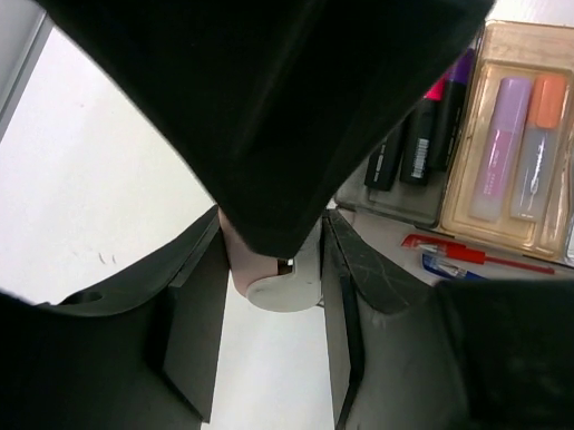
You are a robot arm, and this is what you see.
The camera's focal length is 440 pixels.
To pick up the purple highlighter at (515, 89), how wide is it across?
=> Roughly 2.4 cm.
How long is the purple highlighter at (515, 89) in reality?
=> Roughly 11.8 cm.
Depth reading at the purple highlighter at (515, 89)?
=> Its depth is about 34.9 cm.
